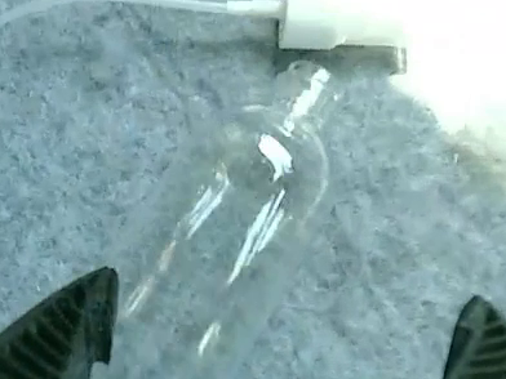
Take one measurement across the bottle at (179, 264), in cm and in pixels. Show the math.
Real size ≈ 4.9 cm
Edges: (122, 231), (268, 317)
Apparent size = √((268 - 122)² + (317 - 231)²) = 169 px
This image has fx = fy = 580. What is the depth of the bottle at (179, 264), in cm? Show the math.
Distance = focal length · real size / apparent size = 580 · 4.9 / 169 = 16.8 cm
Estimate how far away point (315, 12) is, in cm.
16.7
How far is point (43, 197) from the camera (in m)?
0.180
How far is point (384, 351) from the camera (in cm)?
15.4
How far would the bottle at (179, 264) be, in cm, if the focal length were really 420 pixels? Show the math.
Distance = focal length · real size / apparent size = 420 · 4.9 / 169 = 12.2 cm
